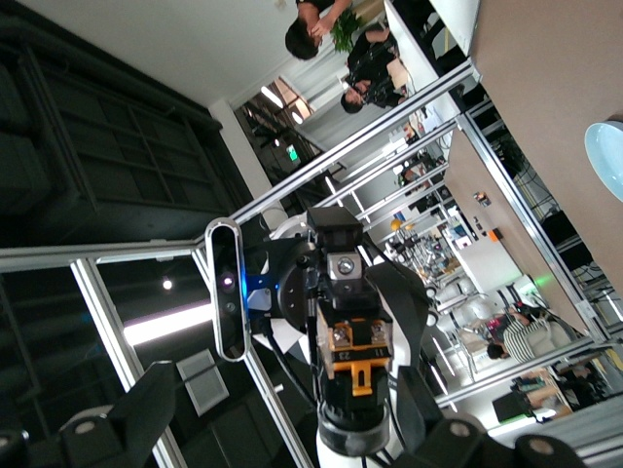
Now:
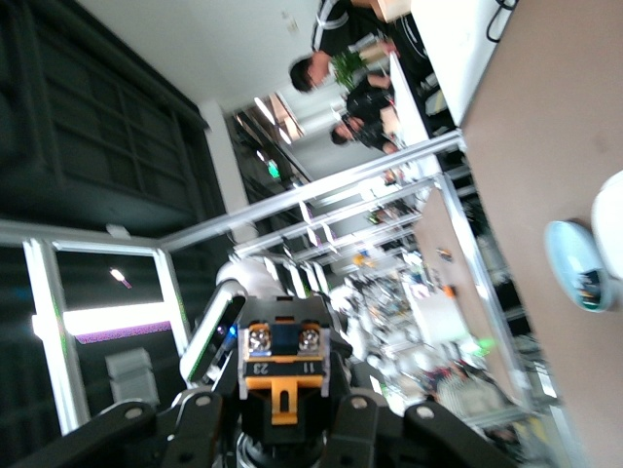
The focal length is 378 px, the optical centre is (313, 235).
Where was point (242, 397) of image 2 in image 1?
moved
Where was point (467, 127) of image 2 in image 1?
[478, 53]
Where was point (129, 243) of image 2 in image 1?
[167, 247]
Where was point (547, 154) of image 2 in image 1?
[570, 53]
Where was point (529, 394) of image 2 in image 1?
[601, 323]
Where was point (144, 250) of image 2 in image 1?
[182, 252]
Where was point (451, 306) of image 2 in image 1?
[498, 250]
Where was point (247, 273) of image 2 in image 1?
moved
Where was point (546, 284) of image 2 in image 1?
[595, 199]
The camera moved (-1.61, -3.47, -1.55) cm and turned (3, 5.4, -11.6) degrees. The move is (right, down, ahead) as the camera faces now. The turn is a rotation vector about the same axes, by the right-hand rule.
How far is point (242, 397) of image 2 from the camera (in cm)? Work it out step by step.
Match in image 1: it moved, so can't triangulate
Estimated depth ≈ 12.8 cm
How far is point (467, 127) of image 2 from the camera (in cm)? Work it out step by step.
Match in image 1: (478, 53)
Lens distortion: small
Without the rotation = (478, 53) rotated by (-3, -5.4, 11.6) degrees = (463, 114)
Disparity in y = 114 - 127 = -13 px
Pixels from centre = 114 - 235 = -121 px
Depth = (focal length × move down - pixels from centre × move ahead) / disparity = (378 × (-3.47) - (-121) × (-1.55)) / (-13) = (-1311.66 - 187.55) / (-13) = -1499.21 / (-13) = 115.3 cm
